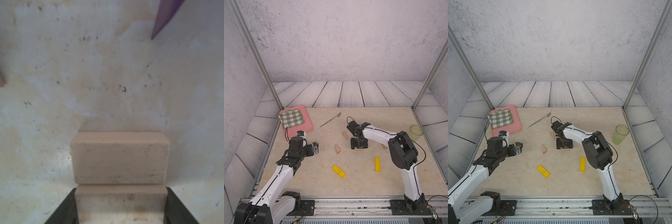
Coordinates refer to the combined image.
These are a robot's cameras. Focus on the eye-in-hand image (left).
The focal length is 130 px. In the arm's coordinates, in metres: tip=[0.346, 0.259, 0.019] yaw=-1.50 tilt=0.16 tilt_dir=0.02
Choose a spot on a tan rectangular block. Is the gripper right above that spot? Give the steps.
Tan rectangular block: at (121, 204)
Where the gripper would land: (123, 187)
Gap right in the image: about -0.002 m
Gap up in the image: about 0.004 m
Image right, in the arm's axes = (cos(yaw), sin(yaw)) = (cos(-1.50), sin(-1.50)) = (0.071, -0.997)
Image up, in the arm's axes = (-sin(yaw), cos(yaw)) = (0.997, 0.071)
Move = gap right * image right + gap up * image up = -0.002 * (0.071, -0.997) + 0.004 * (0.997, 0.071) = (0.004, 0.002) m
New position = tip + move = (0.346, 0.259) + (0.004, 0.002) = (0.350, 0.261) m
Distance to move = sqrt(0.004^2 + 0.002^2) = 0.004 m
Lined up (within 0.02 m)? 0.004 < 0.02, so yes
